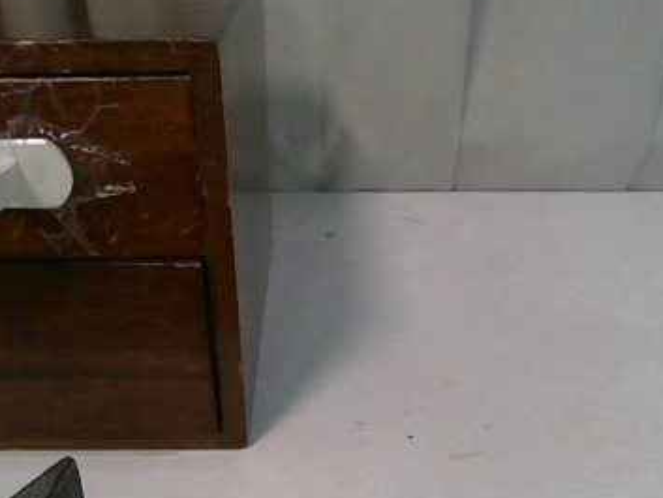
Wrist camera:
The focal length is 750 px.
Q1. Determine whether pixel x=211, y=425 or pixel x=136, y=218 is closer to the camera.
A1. pixel x=136, y=218

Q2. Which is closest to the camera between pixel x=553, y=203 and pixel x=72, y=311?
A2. pixel x=72, y=311

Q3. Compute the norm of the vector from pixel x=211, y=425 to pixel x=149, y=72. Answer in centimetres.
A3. 18 centimeters

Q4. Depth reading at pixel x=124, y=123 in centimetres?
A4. 30 centimeters

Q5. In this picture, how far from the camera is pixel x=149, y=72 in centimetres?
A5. 30 centimeters

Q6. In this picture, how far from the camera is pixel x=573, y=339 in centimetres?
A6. 49 centimeters

